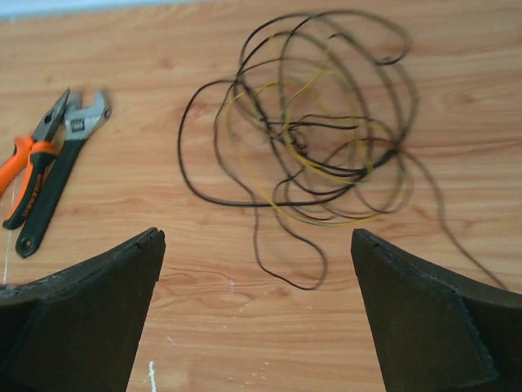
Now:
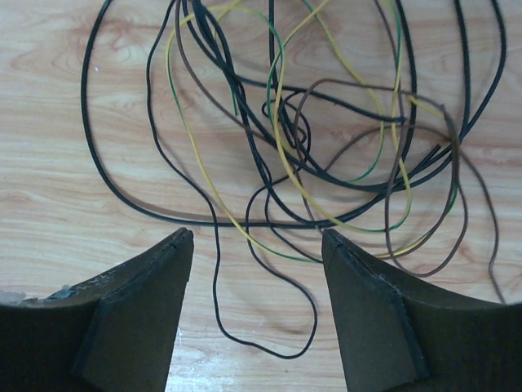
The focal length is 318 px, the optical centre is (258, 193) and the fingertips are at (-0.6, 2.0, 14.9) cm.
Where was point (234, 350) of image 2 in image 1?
[270, 294]
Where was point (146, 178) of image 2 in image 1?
[212, 182]
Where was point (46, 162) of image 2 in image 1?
[154, 178]
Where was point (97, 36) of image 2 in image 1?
[188, 110]
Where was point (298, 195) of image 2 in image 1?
[306, 185]
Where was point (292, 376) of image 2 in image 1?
[312, 313]
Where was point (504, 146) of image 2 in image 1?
[431, 146]
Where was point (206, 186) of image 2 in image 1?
[248, 184]
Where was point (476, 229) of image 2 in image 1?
[426, 197]
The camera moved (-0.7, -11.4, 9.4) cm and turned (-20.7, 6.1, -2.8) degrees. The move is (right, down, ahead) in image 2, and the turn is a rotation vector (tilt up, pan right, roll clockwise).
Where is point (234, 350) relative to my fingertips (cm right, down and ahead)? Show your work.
Match in image 1: (270, 294)
Lens distortion: small
Without the rotation = (270, 294) rotated by (20.7, -6.1, 2.8) degrees = (234, 176)
Shift in y = 176 − 350 = -174 px
Pixels from centre = 176 − 193 = -17 px
Depth = (focal length × move down − pixels from centre × move ahead) / shift = (318 × (-11.4) − (-17) × 9.4) / (-174) = (-3625.2 − (-159.8)) / (-174) = -3465.4 / (-174) = 19.9 cm
Right of the camera = (x − centre x) × depth / focal length = (234 − 258) × 19.9 / 318 = -1.5 cm
Down from the camera = (y − centre y) × depth / focal length = (350 − 193) × 19.9 / 318 = 9.8 cm
From the fingertips = (right, down, depth) − fingertips = (-1.5, 9.8, 19.9) − (-0.6, 2.0, 14.9) = (-0.9, 7.8, 5.0) cm
Between the fingers? no
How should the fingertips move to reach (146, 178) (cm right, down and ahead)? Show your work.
Match in image 1: (212, 182)
Lens distortion: small
Without the rotation = (212, 182) rotated by (20.7, -6.1, 2.8) degrees = (175, 55)
Shift in y = 55 − 178 = -123 px
Pixels from centre = 55 − 193 = -138 px
Depth = (focal length × move down − pixels from centre × move ahead) / shift = (318 × (-11.4) − (-138) × 9.4) / (-123) = (-3625.2 − (-1297.2)) / (-123) = -2328 / (-123) = 18.9 cm
Right of the camera = (x − centre x) × depth / focal length = (146 − 258) × 18.9 / 318 = -6.7 cm
Down from the camera = (y − centre y) × depth / focal length = (178 − 193) × 18.9 / 318 = -0.9 cm
From the fingertips = (right, down, depth) − fingertips = (-6.7, -0.9, 18.9) − (-0.6, 2.0, 14.9) = (-6.1, -2.9, 4.0) cm
Between the fingers? no
